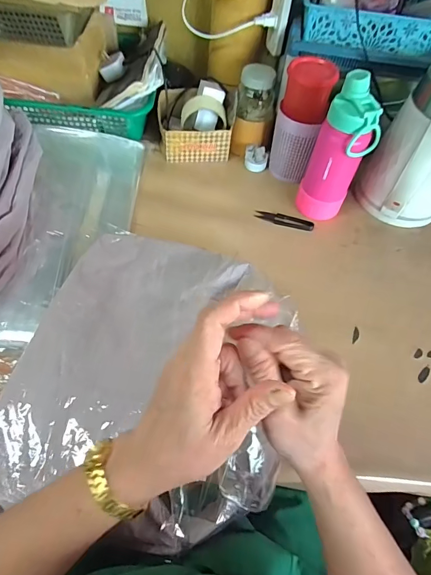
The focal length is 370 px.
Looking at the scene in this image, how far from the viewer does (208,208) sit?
0.664m

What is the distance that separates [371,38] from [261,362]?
614 mm

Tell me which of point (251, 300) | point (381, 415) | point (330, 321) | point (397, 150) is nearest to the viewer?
point (251, 300)

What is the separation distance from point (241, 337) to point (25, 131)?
1.742 feet

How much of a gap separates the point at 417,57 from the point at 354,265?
14.39 inches

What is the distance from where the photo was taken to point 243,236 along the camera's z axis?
63.1cm

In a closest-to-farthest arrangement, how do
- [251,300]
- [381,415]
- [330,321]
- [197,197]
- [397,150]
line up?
[251,300], [381,415], [330,321], [397,150], [197,197]

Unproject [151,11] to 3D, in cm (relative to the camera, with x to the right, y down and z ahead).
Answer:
(-12.5, -53.2, 74.8)

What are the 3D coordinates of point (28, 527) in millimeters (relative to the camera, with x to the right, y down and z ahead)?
(-135, 172, 255)

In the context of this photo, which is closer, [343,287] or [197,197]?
[343,287]

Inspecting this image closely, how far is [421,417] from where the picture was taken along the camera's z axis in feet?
1.570

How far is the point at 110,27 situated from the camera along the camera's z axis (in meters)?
0.754

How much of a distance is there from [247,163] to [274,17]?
22.8cm

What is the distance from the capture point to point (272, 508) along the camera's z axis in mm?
471

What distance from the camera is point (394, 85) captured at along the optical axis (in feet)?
2.600

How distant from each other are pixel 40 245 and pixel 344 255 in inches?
18.47

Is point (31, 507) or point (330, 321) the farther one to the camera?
point (330, 321)

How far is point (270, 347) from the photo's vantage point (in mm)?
260

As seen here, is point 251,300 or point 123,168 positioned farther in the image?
point 123,168

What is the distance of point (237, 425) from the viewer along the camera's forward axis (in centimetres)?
22.9

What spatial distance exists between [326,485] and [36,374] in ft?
1.091

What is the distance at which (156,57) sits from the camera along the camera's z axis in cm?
65.4

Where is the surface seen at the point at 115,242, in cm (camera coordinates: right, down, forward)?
(-14.7, -6.5, 54.6)
